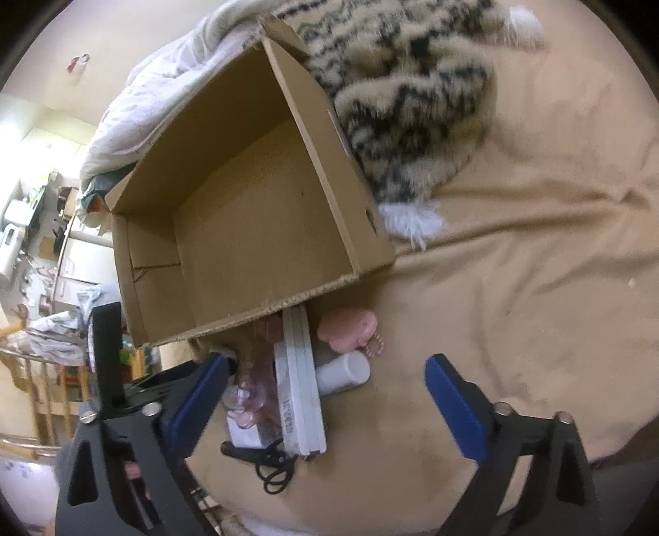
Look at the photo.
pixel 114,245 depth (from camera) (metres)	0.231
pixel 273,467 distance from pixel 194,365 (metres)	0.126
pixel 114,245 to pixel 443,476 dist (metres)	0.414
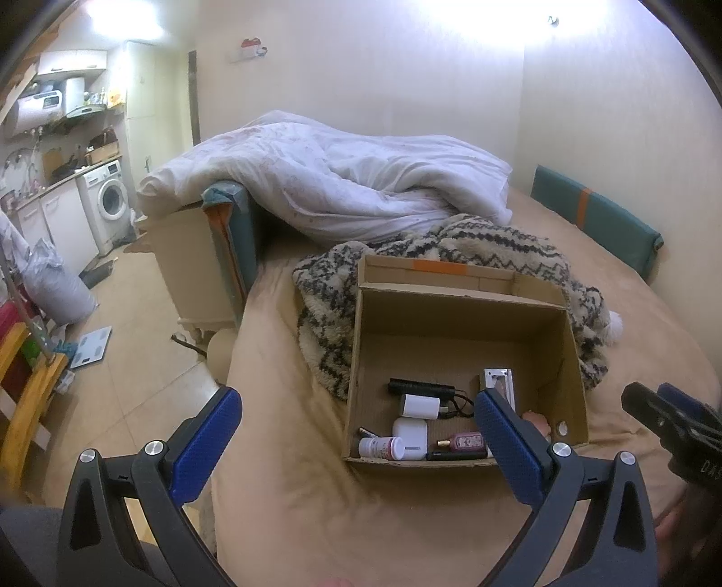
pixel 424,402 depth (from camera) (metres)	0.303
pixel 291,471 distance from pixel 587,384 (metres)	0.433
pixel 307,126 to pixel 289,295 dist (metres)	1.098
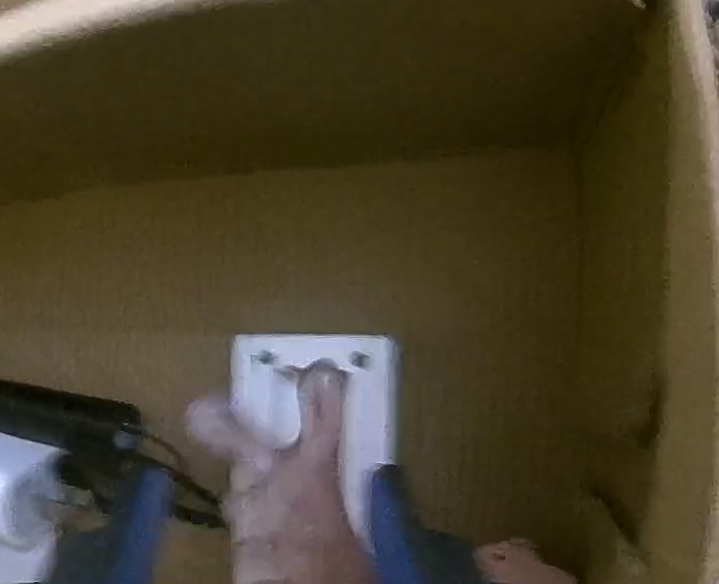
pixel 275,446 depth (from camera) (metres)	0.171
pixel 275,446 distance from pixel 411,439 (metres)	0.040
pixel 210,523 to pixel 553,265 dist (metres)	0.134
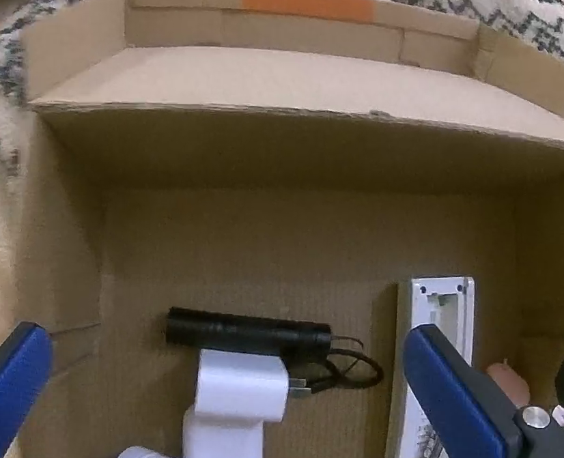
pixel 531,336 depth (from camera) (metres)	0.243
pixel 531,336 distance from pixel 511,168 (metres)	0.122
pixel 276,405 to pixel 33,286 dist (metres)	0.120
